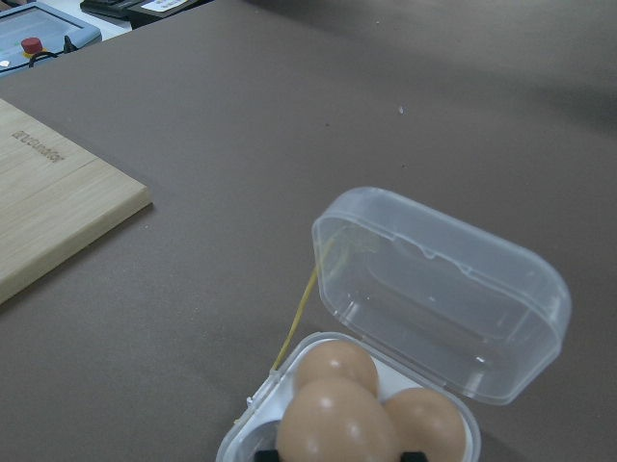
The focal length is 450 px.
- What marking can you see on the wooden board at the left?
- The board has a small line of brownish lettering on its pale wood surface.
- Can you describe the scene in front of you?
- A small plastic container with a clear lid stands open on a dark brownish-grey surface, with brown eggs at its base and a yellow strand beside it. A pale wooden board lies off to the left. In the far corner there is a light blue device with a red button, along with some dark equipment.
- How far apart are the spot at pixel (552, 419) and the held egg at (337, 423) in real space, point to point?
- 0.176 metres
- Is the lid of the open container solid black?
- No, it's clear and see-through.
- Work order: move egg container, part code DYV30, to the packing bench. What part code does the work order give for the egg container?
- DYV30
